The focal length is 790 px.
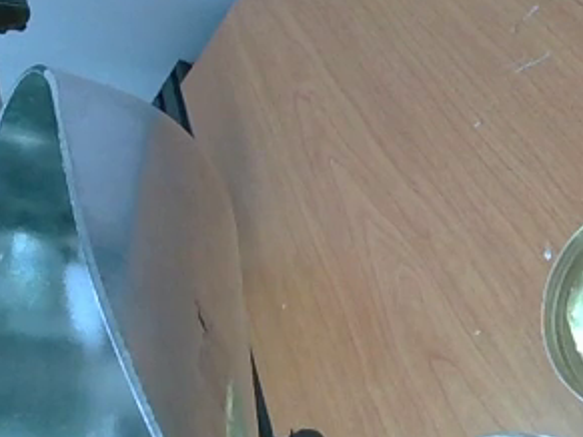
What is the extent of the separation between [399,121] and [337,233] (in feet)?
0.258

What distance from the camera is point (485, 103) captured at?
1.368 feet

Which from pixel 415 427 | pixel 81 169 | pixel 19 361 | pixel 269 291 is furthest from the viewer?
pixel 269 291

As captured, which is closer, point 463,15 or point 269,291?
point 463,15

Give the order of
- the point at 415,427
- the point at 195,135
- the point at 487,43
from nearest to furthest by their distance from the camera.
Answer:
1. the point at 415,427
2. the point at 487,43
3. the point at 195,135

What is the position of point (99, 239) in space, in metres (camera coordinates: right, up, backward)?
(-0.022, -0.002, -0.089)

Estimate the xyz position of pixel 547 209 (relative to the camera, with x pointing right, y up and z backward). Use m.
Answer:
(0.116, 0.004, -0.363)

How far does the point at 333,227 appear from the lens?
495 mm

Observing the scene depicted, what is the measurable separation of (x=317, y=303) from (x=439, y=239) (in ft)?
0.332

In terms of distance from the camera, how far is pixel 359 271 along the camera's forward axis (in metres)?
0.460

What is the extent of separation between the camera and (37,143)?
0.455ft

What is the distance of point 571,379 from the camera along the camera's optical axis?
0.318m

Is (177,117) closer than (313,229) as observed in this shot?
No

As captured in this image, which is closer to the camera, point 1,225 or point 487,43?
point 1,225

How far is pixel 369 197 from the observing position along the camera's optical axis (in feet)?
1.560

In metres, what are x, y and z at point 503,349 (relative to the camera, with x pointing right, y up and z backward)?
(0.095, -0.059, -0.359)

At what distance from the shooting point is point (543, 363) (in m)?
0.339

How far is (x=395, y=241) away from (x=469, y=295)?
0.069 metres

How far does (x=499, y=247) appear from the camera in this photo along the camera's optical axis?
1.243 ft

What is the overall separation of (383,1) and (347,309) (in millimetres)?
214

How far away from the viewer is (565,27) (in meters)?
0.387

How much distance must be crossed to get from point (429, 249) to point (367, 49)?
0.563 feet

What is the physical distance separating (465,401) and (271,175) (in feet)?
0.857
